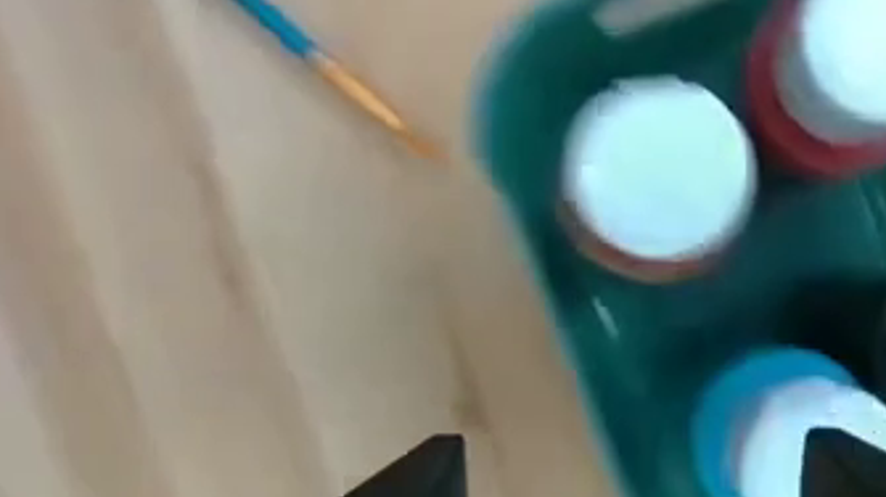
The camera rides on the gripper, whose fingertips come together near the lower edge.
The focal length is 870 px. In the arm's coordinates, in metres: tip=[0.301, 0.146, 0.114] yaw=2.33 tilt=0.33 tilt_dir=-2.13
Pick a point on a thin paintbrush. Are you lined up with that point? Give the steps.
Thin paintbrush: pixel (297, 38)
Where the gripper would land: (651, 382)
Error right in the image ≈ -0.094 m
Error up in the image ≈ 0.091 m
Image right, in the arm's axes = (cos(yaw), sin(yaw)) = (cos(2.33), sin(2.33)) = (-0.688, 0.725)
Image up, in the arm's axes = (-sin(yaw), cos(yaw)) = (-0.725, -0.688)
Move = error right × image right + error up × image up = -0.094 × (-0.688, 0.725) + 0.091 × (-0.725, -0.688) = (-0.001, -0.131) m
Goal = tip + move = (0.301, 0.146) + (-0.001, -0.131) = (0.300, 0.015) m
Length of the move = √((-0.001)² + (-0.131)²) = 0.131 m
Lined up (within 0.02 m)? 0.131 ≥ 0.02, so no
